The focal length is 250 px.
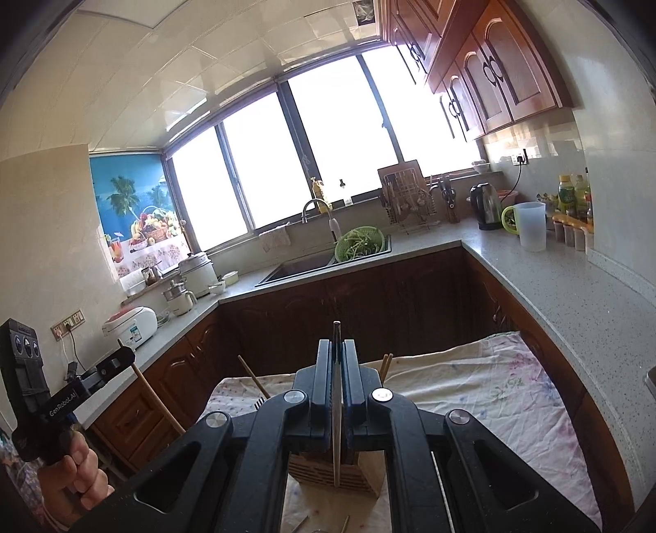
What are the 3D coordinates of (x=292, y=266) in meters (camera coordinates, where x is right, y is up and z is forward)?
(-0.279, 0.100, 1.695)

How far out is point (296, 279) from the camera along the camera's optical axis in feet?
4.304

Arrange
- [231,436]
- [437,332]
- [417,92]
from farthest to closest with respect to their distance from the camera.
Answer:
1. [417,92]
2. [437,332]
3. [231,436]

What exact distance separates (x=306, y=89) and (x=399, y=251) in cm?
149.8

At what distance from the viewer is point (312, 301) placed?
1323mm

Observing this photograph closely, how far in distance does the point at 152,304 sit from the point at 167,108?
1.487 meters

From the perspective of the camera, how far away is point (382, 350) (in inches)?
53.53

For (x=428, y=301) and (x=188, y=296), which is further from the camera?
(x=188, y=296)

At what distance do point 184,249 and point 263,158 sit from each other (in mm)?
1101

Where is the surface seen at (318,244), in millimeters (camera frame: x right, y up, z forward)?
(-105, 259, 1758)

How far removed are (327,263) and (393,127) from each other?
110.2 cm

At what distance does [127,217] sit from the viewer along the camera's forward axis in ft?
4.778

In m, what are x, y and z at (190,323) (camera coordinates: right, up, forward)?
(-0.776, -0.226, 1.204)

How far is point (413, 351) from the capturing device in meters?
1.321

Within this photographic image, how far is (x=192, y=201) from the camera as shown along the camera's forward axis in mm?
2060

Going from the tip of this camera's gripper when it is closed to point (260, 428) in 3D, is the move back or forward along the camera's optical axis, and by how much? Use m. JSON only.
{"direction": "back", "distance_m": 0.066}

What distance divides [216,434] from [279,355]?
1.542m

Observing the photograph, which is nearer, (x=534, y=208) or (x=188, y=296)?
(x=534, y=208)

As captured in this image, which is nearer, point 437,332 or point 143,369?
point 143,369

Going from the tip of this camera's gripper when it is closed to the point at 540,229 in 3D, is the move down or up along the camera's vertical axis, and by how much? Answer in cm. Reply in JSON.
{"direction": "up", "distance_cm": 21.2}

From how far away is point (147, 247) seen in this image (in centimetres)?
164.1

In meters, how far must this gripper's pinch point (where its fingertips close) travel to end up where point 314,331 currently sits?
1.291

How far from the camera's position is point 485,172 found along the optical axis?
4.592 ft

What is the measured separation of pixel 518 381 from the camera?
342 millimetres

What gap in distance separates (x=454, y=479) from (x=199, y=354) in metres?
1.443

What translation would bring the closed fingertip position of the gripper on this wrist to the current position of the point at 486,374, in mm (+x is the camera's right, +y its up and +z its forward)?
(293, -142, 269)

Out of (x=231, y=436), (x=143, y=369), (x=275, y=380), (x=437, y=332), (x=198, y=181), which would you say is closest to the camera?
(x=231, y=436)
